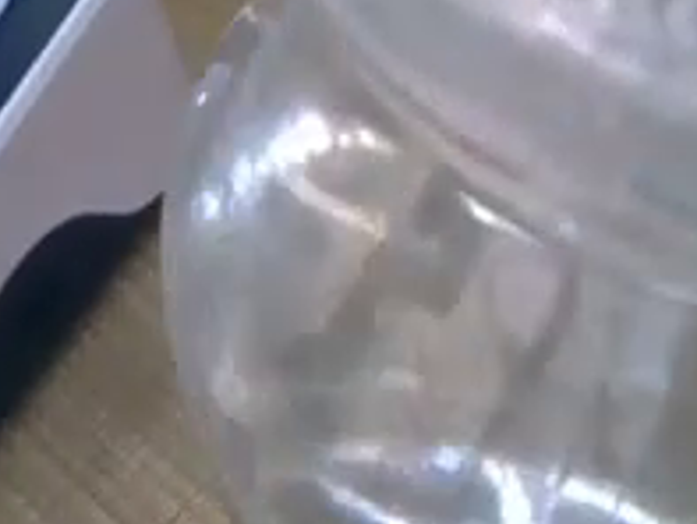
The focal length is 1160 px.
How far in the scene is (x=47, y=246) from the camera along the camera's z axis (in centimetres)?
20.0

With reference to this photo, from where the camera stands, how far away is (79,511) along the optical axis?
0.215 metres

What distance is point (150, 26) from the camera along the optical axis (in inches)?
7.84

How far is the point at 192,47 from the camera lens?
25.6 cm

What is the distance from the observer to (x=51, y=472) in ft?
0.717

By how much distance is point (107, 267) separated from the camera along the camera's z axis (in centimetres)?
22.5

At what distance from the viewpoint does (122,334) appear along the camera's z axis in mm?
231
